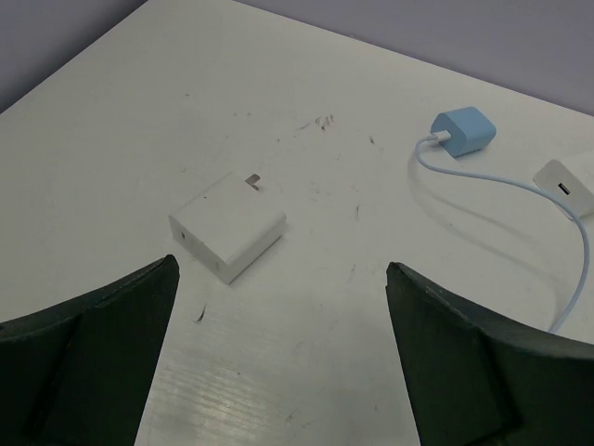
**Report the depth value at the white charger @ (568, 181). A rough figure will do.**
It's 32 cm away.

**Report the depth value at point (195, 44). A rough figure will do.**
It's 39 cm away.

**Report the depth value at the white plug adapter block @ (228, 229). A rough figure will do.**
It's 23 cm away.

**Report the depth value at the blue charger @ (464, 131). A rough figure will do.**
It's 33 cm away.

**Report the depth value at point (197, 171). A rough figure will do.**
It's 29 cm away.

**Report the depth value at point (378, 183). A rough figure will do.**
It's 31 cm away.

